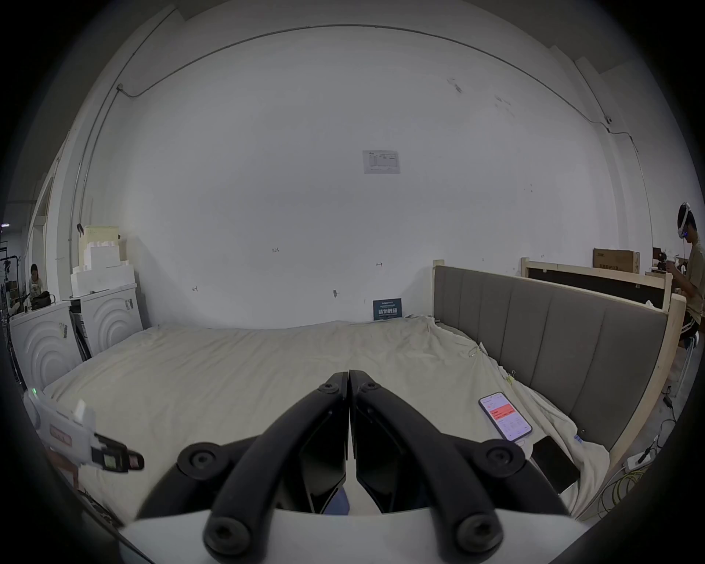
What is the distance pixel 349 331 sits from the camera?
1.04m

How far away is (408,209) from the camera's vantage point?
1.18 meters

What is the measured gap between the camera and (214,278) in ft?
3.83

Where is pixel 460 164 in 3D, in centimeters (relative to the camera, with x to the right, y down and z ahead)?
(72.9, -80.1, 115.1)

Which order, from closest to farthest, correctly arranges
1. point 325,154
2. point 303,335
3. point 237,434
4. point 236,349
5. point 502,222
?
point 237,434
point 236,349
point 303,335
point 325,154
point 502,222

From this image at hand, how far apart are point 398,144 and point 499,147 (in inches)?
34.60

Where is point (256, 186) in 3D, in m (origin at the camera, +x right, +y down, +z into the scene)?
(-0.593, -0.589, 1.110)

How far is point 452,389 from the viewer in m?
0.49

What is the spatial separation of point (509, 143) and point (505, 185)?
0.44 metres

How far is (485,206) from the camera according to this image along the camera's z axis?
3.928 ft

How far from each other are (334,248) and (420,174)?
28.22 inches

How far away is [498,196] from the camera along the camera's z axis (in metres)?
1.19

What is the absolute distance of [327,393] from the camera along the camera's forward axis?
0.268 ft

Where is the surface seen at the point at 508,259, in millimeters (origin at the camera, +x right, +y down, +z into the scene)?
(1150, -171, 1257)

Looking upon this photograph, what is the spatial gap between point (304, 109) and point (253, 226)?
0.86m

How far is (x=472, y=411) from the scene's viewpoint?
0.40 m

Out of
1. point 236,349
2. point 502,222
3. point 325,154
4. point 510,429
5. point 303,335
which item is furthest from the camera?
point 502,222

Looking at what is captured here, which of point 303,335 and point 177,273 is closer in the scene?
point 303,335

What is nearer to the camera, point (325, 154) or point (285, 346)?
point (285, 346)

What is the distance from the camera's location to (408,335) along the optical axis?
90.3 centimetres

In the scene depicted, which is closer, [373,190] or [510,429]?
[510,429]

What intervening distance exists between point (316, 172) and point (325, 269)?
587 millimetres

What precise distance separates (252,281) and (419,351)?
1.01 m
